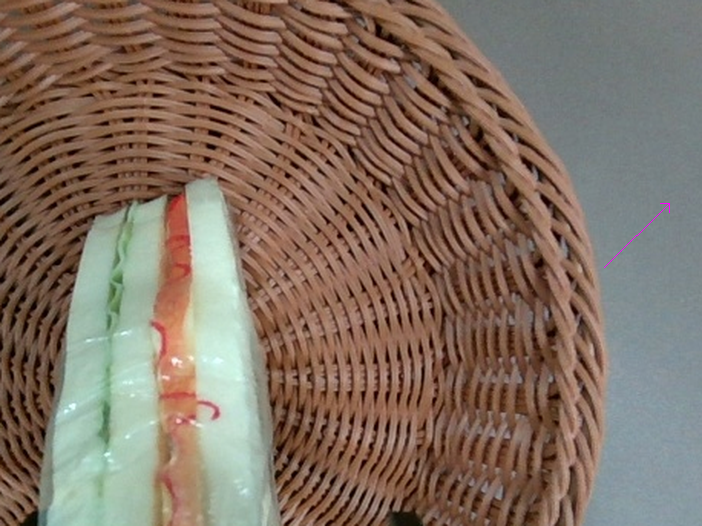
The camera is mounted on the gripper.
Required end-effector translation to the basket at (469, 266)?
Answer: Should be 3.2 inches right, 2.7 inches up and 2.1 inches forward.
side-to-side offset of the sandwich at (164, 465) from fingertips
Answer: 0.5 inches left, approximately.
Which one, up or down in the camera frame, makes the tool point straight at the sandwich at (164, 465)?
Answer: Shift up, then it points at the sandwich at (164, 465).
